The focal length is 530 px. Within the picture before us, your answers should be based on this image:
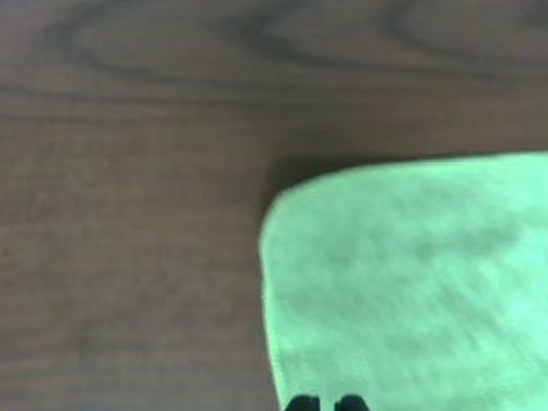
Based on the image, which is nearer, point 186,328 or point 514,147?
point 186,328

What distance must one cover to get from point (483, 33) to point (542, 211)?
131 millimetres

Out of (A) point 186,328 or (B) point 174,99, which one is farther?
(B) point 174,99

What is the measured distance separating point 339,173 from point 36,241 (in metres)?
0.18

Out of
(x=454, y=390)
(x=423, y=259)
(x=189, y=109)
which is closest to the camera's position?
(x=454, y=390)

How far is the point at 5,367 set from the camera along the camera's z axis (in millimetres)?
282

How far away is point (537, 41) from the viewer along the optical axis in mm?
358

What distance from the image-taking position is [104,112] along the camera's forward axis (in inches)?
12.79

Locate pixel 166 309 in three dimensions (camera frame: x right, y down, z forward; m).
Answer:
(-0.058, 0.058, 0.295)

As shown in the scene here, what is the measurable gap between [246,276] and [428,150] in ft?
0.46

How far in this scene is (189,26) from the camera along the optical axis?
13.55 inches

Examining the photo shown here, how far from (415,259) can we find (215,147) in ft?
0.45

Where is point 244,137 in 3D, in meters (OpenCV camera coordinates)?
(-0.017, -0.041, 0.326)

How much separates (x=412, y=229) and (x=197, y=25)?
0.19m

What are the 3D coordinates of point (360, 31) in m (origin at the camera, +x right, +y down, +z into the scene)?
(0.058, -0.115, 0.351)

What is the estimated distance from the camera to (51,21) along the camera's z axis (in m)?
0.34

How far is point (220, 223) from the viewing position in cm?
31.0

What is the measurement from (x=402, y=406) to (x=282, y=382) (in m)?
0.07

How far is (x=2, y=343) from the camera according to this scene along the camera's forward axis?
0.29 meters

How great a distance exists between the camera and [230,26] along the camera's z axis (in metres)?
0.35

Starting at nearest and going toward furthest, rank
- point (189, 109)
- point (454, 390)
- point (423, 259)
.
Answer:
point (454, 390)
point (423, 259)
point (189, 109)

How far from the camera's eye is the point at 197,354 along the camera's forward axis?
0.948ft
